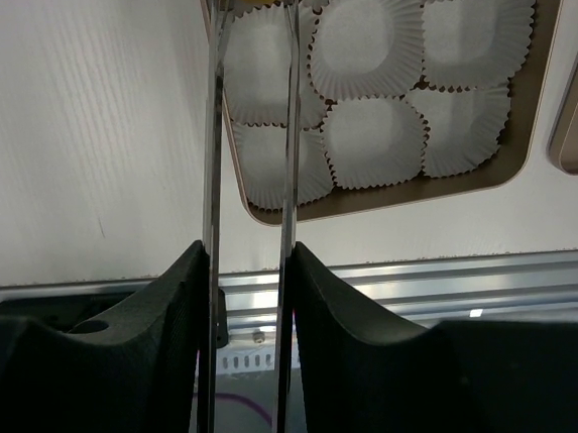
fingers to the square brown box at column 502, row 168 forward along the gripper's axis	10.3 centimetres
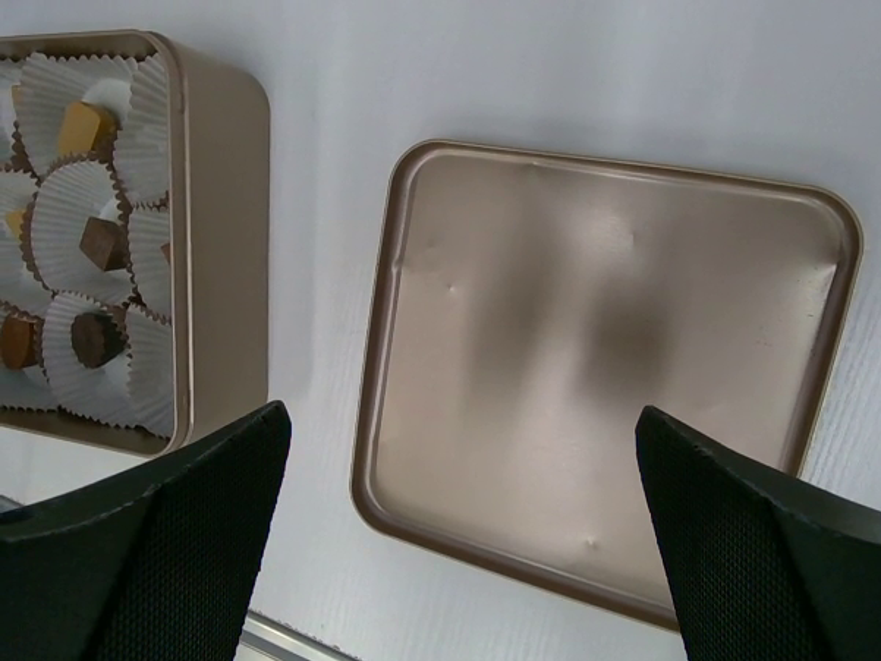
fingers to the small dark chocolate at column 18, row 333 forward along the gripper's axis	13.3 centimetres
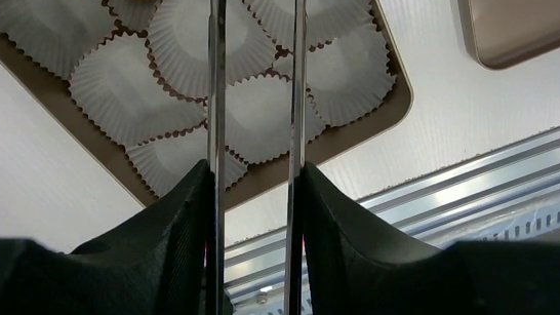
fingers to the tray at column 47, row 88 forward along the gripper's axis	7.8 centimetres
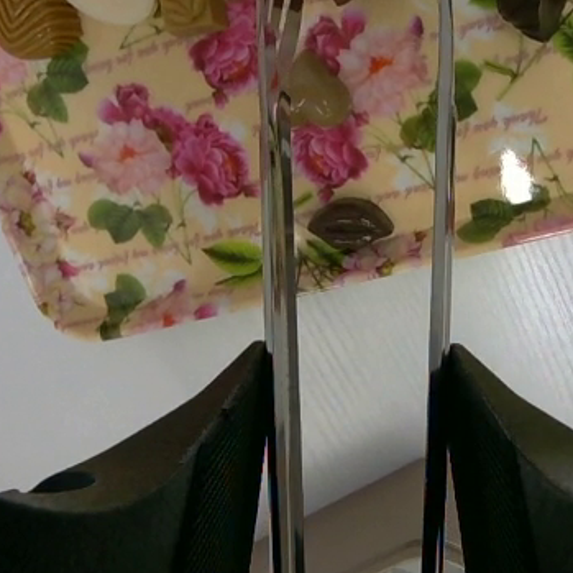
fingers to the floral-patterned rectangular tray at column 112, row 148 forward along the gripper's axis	12.4 centimetres
